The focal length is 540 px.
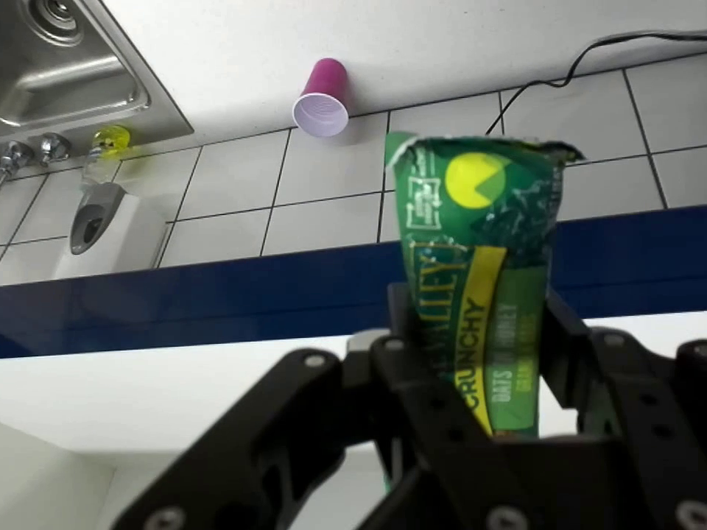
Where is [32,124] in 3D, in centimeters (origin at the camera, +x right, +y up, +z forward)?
(-65.5, 28.8, 112.8)

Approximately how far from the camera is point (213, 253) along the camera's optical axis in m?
0.902

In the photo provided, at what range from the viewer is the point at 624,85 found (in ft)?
2.794

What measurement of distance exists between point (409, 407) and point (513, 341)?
0.196 ft

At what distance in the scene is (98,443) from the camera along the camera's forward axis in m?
0.604

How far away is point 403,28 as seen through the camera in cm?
86.5

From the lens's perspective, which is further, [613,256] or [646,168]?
[646,168]

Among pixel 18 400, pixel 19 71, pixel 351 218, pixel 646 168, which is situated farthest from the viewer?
pixel 19 71

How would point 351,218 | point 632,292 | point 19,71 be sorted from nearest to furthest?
point 632,292 → point 351,218 → point 19,71

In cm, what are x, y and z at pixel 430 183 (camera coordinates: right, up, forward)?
(1.9, 2.0, 13.4)

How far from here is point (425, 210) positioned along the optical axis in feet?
0.448

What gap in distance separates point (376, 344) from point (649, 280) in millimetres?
240

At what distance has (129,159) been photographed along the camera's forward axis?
114.7 centimetres

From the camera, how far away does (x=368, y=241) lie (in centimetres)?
82.0

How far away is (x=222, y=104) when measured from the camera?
104.2 centimetres

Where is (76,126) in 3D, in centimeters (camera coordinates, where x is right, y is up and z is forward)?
(-56.3, 28.3, 112.1)

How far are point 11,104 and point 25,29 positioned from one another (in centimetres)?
18.5

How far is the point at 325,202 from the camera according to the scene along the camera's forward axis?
2.953 ft

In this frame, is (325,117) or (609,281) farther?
(325,117)

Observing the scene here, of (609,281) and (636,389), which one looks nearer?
(636,389)

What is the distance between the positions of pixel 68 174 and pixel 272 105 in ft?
1.564

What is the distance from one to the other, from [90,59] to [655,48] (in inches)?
40.05

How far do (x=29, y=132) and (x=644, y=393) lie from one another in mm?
1309
